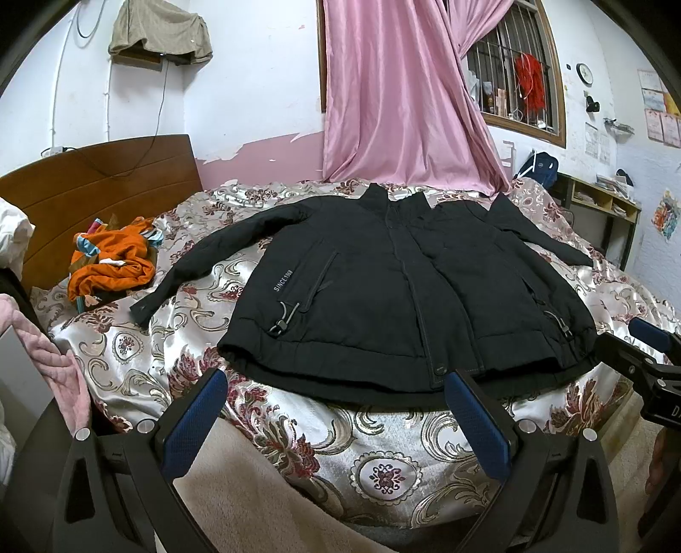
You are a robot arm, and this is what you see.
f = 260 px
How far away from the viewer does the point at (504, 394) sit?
approx. 0.182 metres
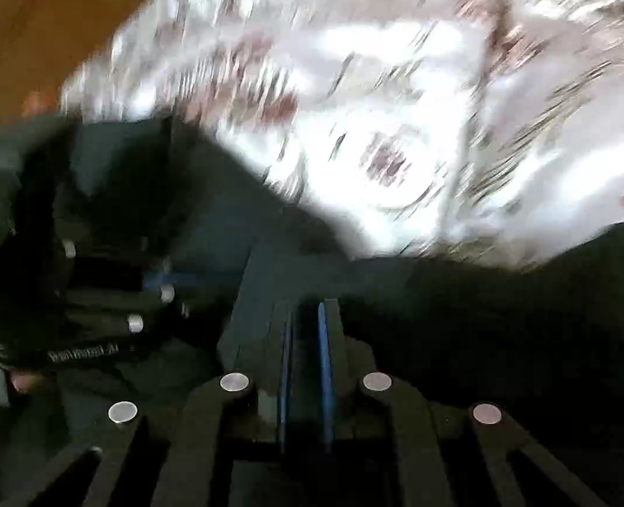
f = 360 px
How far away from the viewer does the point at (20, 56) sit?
approx. 0.675 metres
